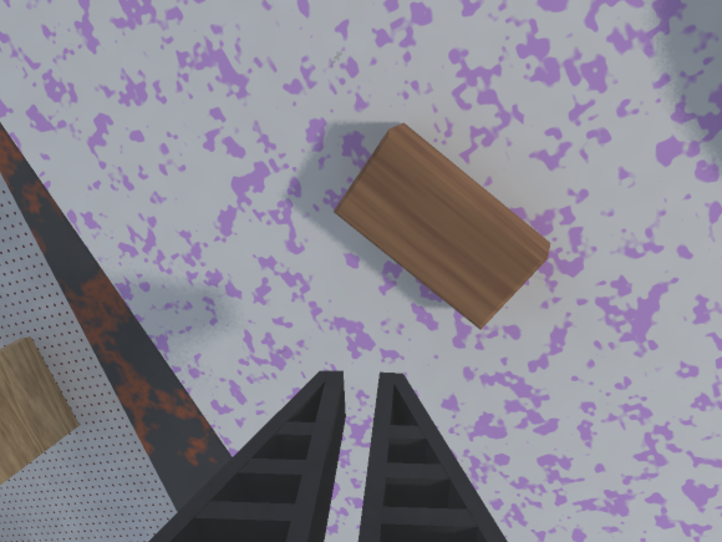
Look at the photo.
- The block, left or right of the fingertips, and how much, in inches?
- 0.7 inches to the right
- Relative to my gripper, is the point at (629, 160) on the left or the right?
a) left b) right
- b) right
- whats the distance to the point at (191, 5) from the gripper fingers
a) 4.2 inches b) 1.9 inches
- a) 4.2 inches
